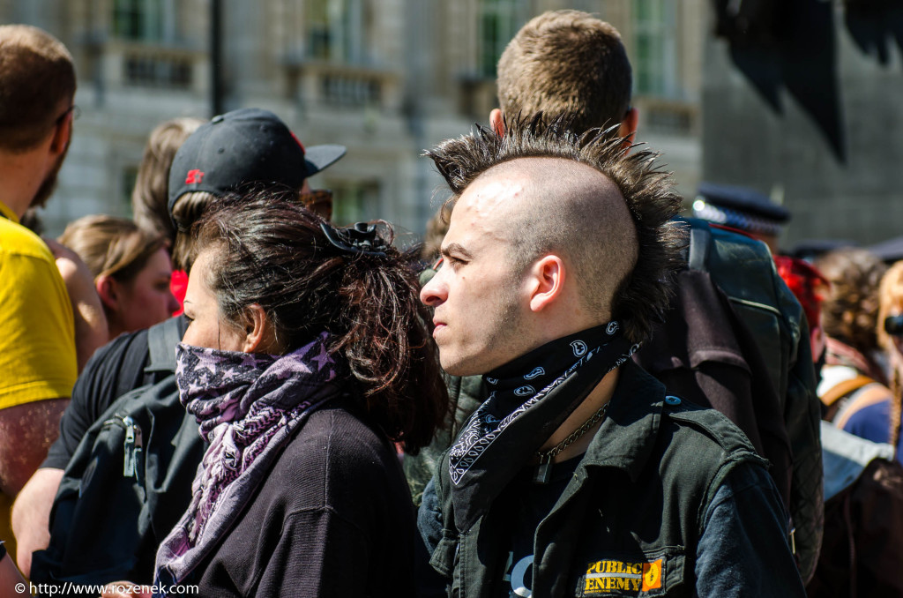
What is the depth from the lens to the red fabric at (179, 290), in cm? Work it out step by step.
Opposite edges: (180, 269), (175, 316)
True span across the view ≈ 13.0 cm
Span in pixels = √((180 - 175)² + (316 - 269)²) = 47 px
Focal length ≈ 2010 px
Distance = focal length × true span / span in pixels = 2010 × 13.0 / 47 = 556.0 cm
